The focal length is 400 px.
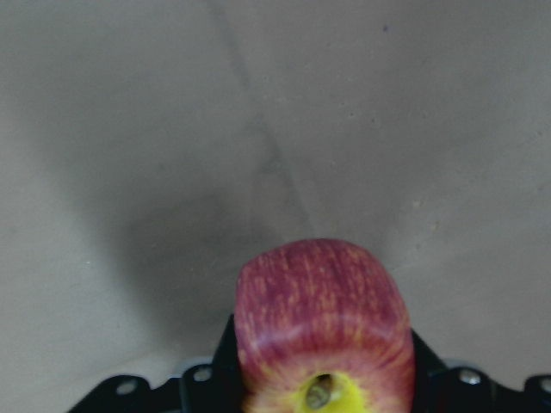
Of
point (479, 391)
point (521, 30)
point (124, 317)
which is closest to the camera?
point (479, 391)

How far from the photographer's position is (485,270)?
19.3 cm

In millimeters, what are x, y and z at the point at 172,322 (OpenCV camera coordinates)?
(-55, 58, 202)

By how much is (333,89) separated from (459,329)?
13.5 cm

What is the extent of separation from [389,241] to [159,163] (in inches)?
4.39

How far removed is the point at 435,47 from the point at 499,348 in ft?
0.50

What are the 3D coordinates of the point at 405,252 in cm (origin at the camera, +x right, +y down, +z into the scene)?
(5.8, 2.2, 19.1)

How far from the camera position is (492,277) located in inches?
7.66

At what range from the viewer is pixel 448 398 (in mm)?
99

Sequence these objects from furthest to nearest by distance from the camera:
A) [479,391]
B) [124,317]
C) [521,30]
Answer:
[124,317]
[521,30]
[479,391]

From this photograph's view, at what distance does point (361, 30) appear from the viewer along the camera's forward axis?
164 mm

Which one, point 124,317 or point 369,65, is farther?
point 124,317

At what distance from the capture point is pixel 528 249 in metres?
0.19

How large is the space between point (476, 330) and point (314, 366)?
129mm

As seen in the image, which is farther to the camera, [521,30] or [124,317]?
[124,317]

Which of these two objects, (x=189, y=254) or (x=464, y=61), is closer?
(x=464, y=61)

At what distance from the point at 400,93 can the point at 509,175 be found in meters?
0.06

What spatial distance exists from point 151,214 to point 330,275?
0.332 ft

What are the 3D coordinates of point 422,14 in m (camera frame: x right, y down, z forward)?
(0.056, -0.078, 0.162)

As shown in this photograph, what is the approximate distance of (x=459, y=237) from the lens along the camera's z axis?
0.619 feet

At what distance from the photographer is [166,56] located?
16.7cm

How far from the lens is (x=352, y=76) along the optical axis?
0.17m

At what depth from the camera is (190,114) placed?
17.3 centimetres
